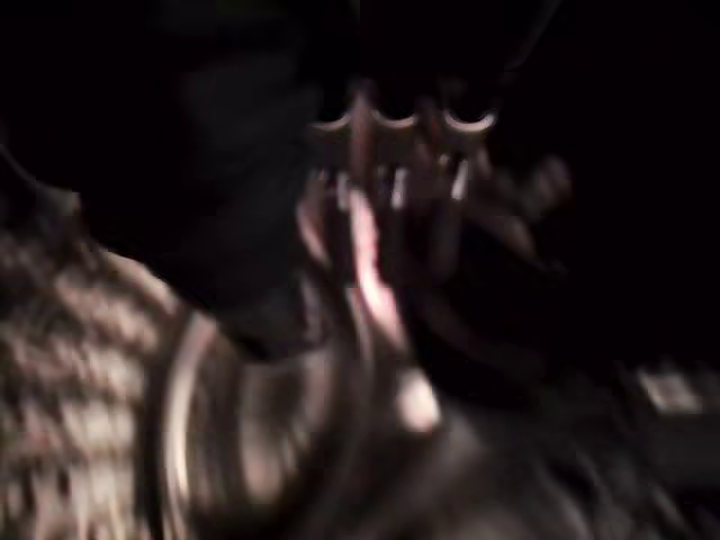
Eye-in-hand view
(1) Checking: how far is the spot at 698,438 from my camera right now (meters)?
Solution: 0.157
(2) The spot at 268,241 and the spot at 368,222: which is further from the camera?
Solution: spot at 368,222
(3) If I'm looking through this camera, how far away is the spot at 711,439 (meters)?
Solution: 0.148
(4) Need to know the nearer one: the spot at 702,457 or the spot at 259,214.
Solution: spot at 259,214
